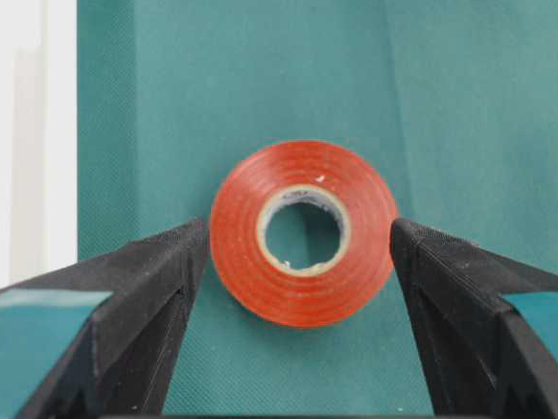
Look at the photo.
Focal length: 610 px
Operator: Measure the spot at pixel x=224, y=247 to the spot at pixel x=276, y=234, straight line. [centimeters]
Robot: The distance of the spot at pixel x=224, y=247 from the spot at pixel x=276, y=234 is about 2.8 centimeters.
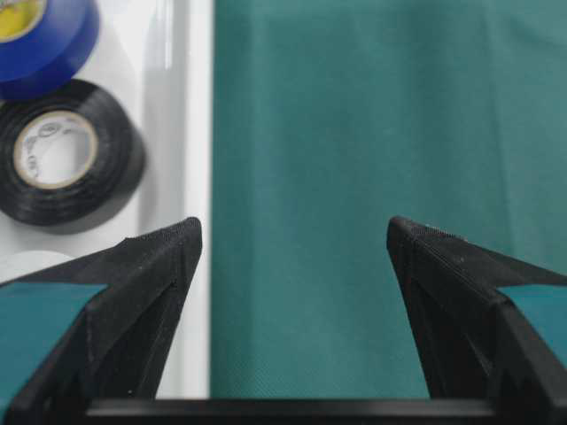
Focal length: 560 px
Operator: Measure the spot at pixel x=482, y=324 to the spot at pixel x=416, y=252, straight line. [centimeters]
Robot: The distance of the spot at pixel x=482, y=324 from the spot at pixel x=416, y=252 is about 3.9 centimeters.
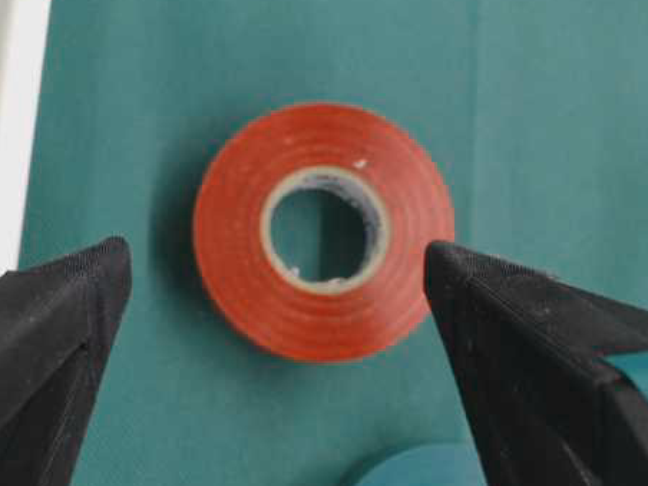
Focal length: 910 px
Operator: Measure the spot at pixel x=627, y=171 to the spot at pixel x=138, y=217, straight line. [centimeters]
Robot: The distance of the spot at pixel x=627, y=171 from the spot at pixel x=138, y=217 is about 15.4 centimeters.
